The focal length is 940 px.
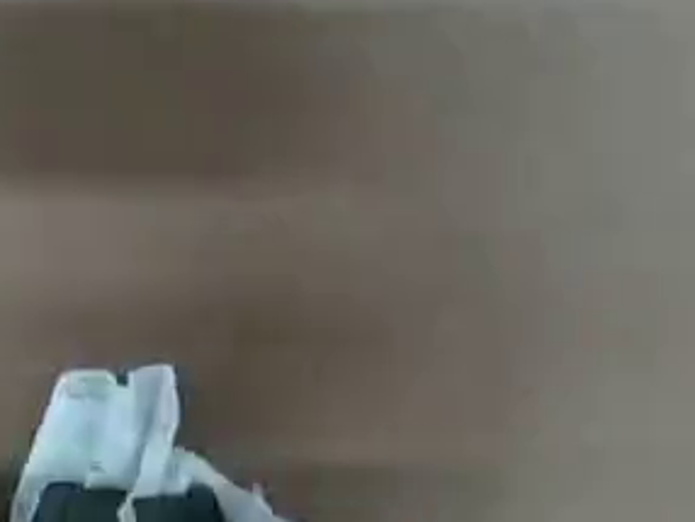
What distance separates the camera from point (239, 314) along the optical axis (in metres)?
0.161

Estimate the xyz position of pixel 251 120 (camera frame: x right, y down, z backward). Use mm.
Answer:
(-16, -23, -150)

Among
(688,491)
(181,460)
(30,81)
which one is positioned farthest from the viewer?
(688,491)

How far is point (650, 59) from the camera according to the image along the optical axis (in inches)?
6.25

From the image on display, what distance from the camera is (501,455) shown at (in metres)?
0.178

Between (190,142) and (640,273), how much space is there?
0.264 ft

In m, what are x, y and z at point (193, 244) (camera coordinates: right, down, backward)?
(-0.026, -0.003, -0.155)

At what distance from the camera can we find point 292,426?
0.555 feet

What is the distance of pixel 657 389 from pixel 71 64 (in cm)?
11.8

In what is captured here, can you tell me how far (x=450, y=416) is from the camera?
17.4 centimetres

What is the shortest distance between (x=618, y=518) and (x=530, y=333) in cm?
4.3

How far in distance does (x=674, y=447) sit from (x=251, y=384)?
0.260 feet

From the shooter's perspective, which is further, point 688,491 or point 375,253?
point 688,491

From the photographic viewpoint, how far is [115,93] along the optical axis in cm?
14.5

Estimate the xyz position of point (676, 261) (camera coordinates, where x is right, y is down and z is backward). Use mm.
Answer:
(56, 0, -171)

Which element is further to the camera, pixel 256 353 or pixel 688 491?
pixel 688 491

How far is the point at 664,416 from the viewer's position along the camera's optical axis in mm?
181

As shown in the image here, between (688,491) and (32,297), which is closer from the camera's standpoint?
(32,297)

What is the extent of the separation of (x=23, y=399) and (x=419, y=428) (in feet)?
0.232

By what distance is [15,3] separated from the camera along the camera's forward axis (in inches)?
5.42

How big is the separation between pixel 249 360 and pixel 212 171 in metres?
0.034

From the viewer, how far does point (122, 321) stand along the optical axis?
0.157m

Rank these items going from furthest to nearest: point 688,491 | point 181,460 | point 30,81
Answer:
point 688,491, point 181,460, point 30,81
